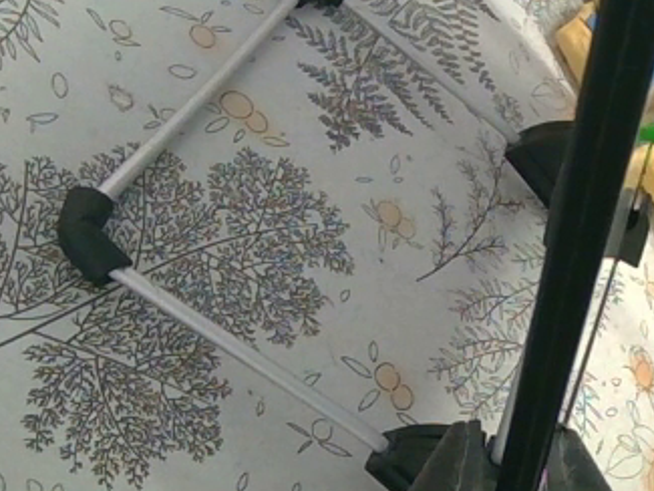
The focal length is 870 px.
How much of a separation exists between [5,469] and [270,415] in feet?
0.22

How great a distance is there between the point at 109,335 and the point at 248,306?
4.0 centimetres

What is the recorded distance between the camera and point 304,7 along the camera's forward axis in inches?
12.76

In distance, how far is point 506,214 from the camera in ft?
1.11

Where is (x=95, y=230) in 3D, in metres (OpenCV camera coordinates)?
(-0.056, -0.003, 0.237)

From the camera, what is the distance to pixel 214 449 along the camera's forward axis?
9.00 inches

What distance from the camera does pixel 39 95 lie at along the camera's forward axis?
0.25 m

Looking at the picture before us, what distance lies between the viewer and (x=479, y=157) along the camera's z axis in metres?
0.34

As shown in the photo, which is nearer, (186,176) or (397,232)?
(186,176)

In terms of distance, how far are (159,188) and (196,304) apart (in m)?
0.04

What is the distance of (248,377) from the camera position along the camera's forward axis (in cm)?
24.3

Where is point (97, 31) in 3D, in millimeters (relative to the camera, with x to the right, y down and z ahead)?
(-61, -59, 269)

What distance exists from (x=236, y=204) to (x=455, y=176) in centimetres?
9.8

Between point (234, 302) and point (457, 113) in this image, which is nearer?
point (234, 302)

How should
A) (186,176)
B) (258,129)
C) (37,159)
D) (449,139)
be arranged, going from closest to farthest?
(37,159), (186,176), (258,129), (449,139)

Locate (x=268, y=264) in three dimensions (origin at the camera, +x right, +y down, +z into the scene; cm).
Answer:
(-1.6, 0.6, 26.4)

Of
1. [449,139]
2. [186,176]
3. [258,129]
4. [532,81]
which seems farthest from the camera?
[532,81]

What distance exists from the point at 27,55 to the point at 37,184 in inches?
1.50

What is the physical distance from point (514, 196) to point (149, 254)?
16.0 centimetres

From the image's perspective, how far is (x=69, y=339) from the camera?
8.76 inches

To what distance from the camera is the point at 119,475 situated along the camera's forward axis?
213 millimetres

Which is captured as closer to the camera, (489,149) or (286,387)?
(286,387)

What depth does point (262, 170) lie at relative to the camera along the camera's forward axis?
0.28 m
